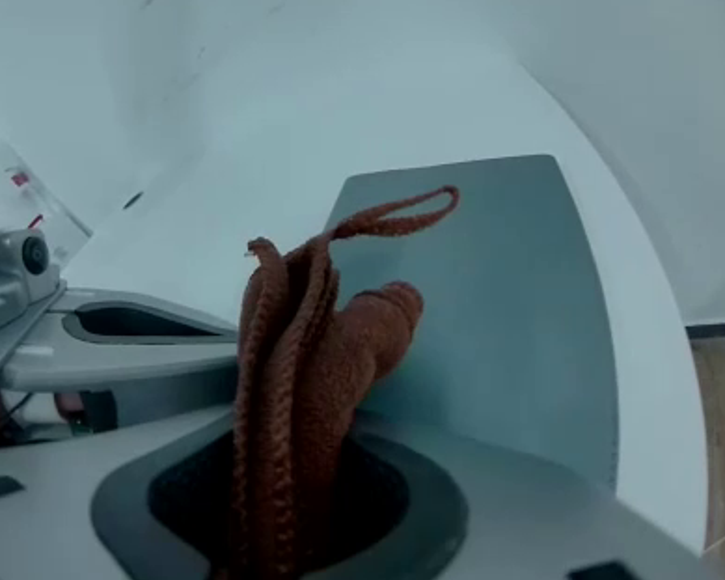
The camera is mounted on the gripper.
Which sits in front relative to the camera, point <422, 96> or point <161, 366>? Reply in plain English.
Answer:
Point <161, 366> is the nearer one.
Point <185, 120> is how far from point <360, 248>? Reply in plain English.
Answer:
Close to 0.543 m.
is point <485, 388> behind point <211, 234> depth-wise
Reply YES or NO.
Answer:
NO
